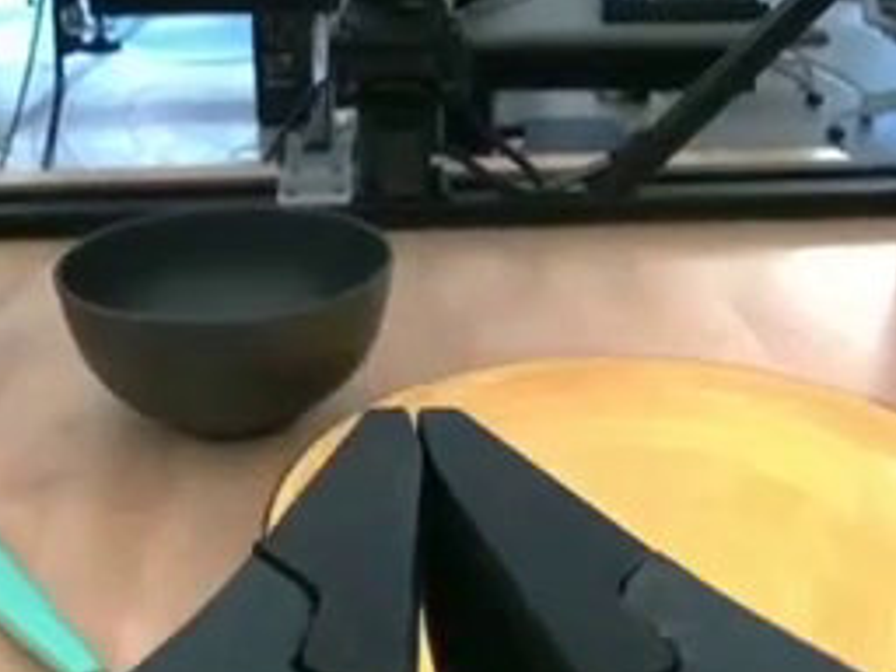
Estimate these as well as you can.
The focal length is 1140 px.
When the bowl near (187, 264) and the yellow plate are compared by camera distance, the farther is the bowl.
